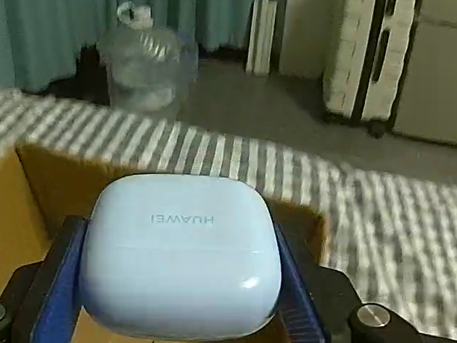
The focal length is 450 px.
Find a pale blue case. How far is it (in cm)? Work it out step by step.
Pixel: (179, 258)
Endpoints: (83, 252), (279, 261)
Size in pixels = √((279 - 83)² + (261 - 252)²) = 196 px
True size ≈ 4.4 cm
Depth = focal length · true size / size in pixels = 450 · 4.4 / 196 = 10.1 cm
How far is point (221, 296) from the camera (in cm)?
8.9
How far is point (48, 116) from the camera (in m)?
0.501
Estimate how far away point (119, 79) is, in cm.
161.4
